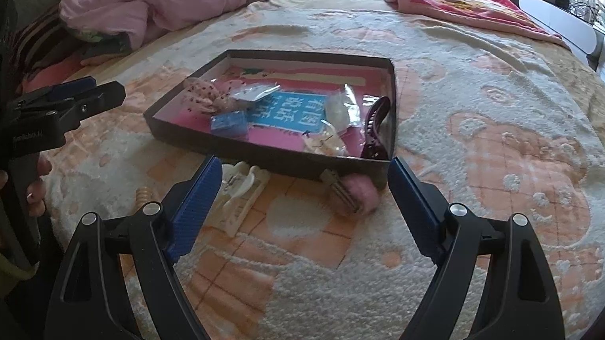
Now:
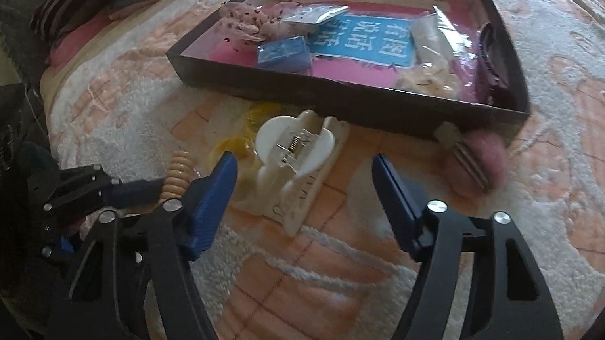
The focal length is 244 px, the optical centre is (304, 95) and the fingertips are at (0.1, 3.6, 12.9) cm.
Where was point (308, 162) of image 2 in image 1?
[239, 190]
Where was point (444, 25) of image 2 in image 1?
[349, 101]
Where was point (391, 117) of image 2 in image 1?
[295, 167]
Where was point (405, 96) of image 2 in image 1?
[303, 154]
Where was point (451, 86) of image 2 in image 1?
[338, 147]
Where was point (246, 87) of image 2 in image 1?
[202, 146]
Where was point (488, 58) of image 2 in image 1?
[374, 125]
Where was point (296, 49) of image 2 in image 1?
[237, 121]
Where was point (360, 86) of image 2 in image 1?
[277, 148]
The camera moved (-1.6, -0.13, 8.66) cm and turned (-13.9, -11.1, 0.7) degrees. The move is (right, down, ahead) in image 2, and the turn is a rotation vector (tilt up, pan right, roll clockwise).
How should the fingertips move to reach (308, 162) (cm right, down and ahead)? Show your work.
In image 1: (239, 190)
Lens distortion: too large to triangulate
Depth by eye ≈ 10.8 cm
Right of the camera = (x − centre x) × depth ÷ focal length = (308 − 304) × 10.8 ÷ 244 = 0.2 cm
Down from the camera = (y − centre y) × depth ÷ focal length = (162 − 95) × 10.8 ÷ 244 = 3.0 cm
Offset = (right, down, depth) − fingertips = (0.2, 3.0, 10.8) − (0.1, 3.6, 12.9) = (0.1, -0.6, -2.1) cm
Between the fingers? maybe
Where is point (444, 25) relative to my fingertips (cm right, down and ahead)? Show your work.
In image 1: (349, 101)
Lens distortion: too large to triangulate
Depth by eye ≈ 18.5 cm
Right of the camera ≈ 12.5 cm
Down from the camera ≈ -6.2 cm
Offset = (right, down, depth) − fingertips = (12.5, -6.2, 18.5) − (0.1, 3.6, 12.9) = (12.4, -9.8, 5.6) cm
Between the fingers? no
